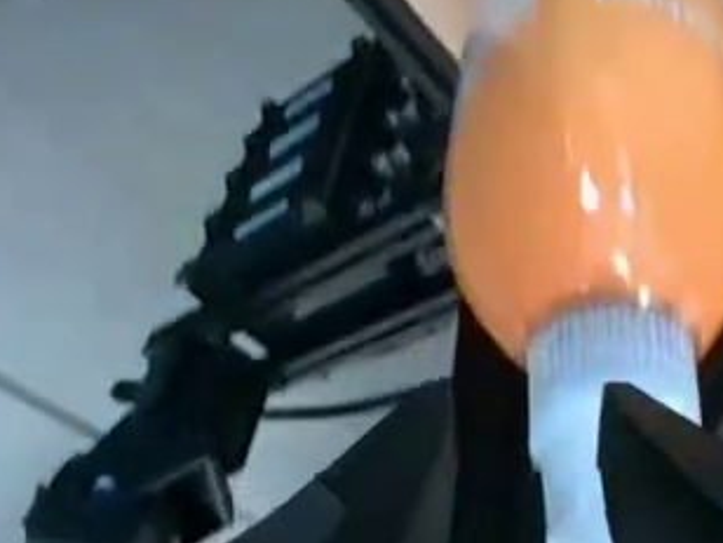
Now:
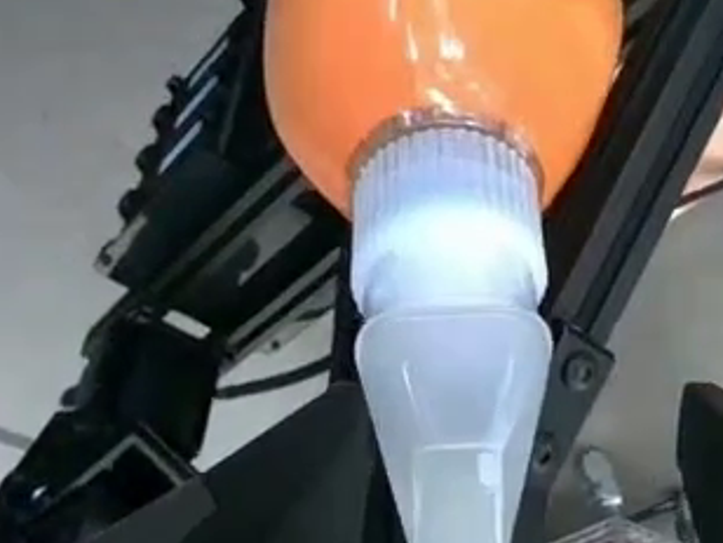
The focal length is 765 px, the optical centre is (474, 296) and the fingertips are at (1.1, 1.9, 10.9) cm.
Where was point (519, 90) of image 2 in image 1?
[684, 272]
